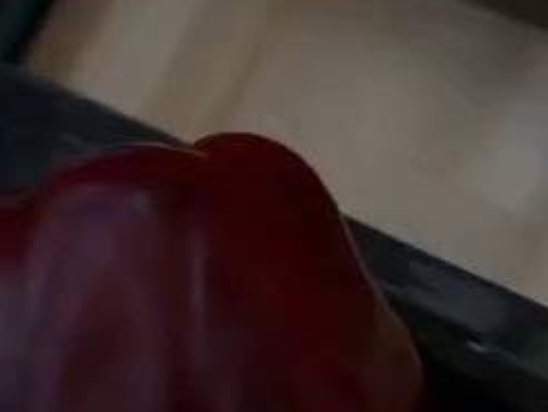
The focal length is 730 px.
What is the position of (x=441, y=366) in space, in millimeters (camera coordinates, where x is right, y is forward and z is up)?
(20, 96, -20)

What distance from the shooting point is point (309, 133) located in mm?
222

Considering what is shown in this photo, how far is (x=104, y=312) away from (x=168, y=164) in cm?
1.7

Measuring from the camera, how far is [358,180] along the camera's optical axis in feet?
0.726

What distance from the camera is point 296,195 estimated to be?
0.085m

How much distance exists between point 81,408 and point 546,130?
18.2 cm

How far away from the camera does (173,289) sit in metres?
0.073

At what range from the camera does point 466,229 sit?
220 mm

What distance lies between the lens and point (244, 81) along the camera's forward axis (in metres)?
0.222

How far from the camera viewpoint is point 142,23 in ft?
0.731

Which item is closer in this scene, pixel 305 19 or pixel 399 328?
pixel 399 328

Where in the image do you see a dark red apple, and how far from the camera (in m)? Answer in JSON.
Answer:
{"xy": [168, 386], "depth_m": 0.072}

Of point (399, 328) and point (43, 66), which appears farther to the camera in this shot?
point (43, 66)

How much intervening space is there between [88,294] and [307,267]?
0.024 m

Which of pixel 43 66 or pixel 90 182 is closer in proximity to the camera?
pixel 90 182

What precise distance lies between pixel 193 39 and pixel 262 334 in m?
0.163

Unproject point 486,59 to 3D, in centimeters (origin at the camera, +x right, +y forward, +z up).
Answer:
(5.8, 22.3, 4.1)

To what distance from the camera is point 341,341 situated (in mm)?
80
